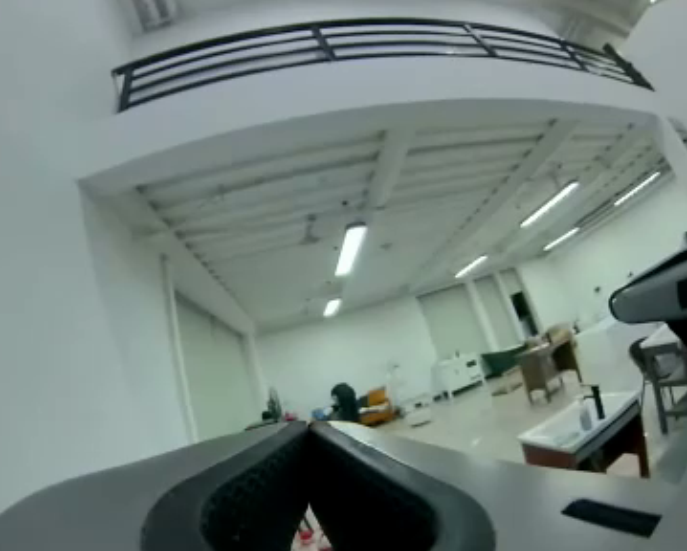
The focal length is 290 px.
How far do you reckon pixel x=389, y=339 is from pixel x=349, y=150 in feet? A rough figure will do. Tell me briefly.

I get 16 ft.

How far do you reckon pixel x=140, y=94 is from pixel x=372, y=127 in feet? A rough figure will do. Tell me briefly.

I get 6 ft.

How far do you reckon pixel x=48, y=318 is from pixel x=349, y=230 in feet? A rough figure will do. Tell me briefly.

I get 7 ft.

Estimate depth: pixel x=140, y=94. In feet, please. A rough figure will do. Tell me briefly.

Roughly 5 ft from the viewpoint.

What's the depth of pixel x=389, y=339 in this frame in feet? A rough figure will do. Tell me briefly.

20 ft.

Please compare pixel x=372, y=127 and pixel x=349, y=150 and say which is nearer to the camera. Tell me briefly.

The closer one is pixel x=372, y=127.

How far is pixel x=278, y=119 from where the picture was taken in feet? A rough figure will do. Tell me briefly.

Roughly 5 ft.

